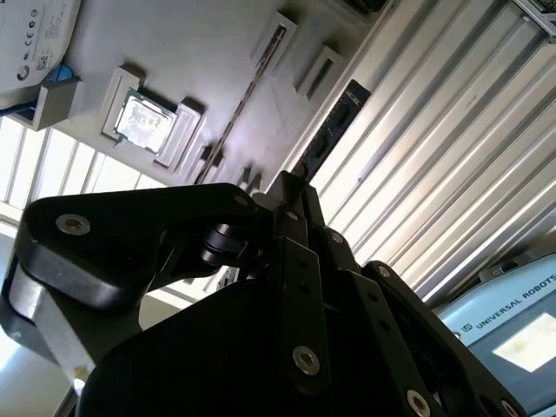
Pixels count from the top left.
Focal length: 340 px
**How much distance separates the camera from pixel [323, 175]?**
I'd say 28.8 cm.

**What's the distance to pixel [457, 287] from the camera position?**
Approximately 34.6 cm.

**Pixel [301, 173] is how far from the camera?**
Roughly 15.6 cm from the viewpoint.

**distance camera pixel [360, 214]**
It's roughly 30.6 cm from the lens.

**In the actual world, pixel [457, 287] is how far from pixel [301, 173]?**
Just about 27.4 cm.

